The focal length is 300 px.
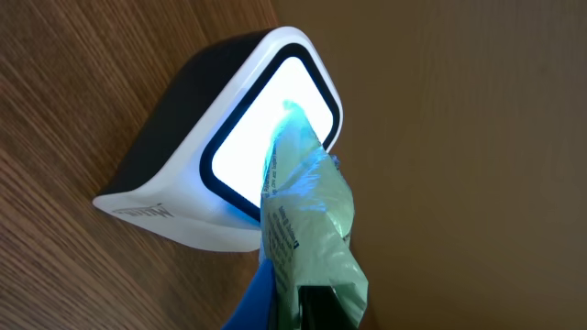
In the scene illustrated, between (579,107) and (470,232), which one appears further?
(470,232)

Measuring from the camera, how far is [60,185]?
143 mm

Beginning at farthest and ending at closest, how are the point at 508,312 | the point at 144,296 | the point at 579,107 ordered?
1. the point at 508,312
2. the point at 579,107
3. the point at 144,296

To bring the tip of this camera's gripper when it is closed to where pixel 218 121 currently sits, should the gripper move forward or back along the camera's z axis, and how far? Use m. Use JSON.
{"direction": "forward", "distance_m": 0.035}

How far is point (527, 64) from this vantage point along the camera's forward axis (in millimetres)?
212

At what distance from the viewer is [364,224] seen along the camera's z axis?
0.421 m

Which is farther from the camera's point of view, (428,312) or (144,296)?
(428,312)

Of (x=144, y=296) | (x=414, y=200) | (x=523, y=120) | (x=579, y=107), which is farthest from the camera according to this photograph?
(x=414, y=200)

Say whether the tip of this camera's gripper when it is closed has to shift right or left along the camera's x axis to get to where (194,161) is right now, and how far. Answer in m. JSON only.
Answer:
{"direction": "left", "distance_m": 0.041}

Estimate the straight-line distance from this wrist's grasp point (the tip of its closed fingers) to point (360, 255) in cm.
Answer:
41.0

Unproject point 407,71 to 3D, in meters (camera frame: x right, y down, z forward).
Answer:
(0.102, -0.081, 0.258)

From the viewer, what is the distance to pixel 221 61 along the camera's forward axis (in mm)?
151

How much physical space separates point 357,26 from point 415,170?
0.529 ft

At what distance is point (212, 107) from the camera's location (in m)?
0.129

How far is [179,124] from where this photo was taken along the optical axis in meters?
0.139

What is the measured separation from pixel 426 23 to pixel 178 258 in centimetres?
25.2

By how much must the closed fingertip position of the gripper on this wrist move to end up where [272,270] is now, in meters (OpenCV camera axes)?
(-0.005, -0.005, -0.012)

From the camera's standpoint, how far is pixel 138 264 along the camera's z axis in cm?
17.7

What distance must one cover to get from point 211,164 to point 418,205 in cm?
28.8

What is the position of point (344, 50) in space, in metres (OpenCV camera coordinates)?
(0.050, -0.106, 0.276)

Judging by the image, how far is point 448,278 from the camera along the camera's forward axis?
0.403m

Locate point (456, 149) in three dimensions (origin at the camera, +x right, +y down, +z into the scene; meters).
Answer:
(0.157, -0.014, 0.281)

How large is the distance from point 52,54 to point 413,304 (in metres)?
0.548

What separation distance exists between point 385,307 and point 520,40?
18.97 inches

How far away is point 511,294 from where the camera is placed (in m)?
0.362

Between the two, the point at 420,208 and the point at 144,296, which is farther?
the point at 420,208

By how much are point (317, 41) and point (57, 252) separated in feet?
0.834
